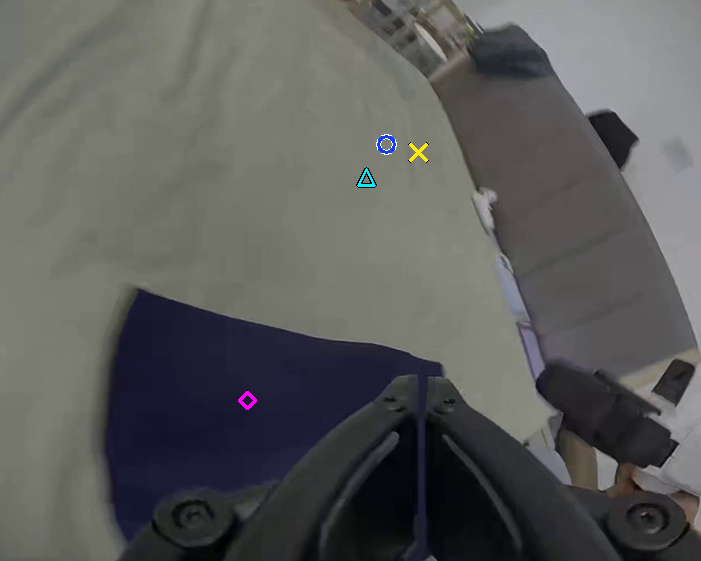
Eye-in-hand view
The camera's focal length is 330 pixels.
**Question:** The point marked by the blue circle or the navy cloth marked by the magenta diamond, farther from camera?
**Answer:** the point marked by the blue circle

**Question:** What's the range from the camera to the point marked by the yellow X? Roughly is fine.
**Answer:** about 652mm

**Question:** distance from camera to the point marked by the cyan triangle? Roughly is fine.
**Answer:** about 472mm

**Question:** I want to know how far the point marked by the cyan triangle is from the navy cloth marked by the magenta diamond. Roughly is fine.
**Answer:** about 356mm

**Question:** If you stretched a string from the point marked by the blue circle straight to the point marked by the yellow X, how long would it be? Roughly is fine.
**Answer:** about 129mm

